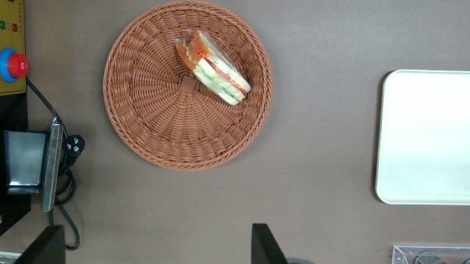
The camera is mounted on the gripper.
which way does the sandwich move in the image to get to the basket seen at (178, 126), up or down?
down
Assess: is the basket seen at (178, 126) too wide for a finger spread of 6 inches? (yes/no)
Yes
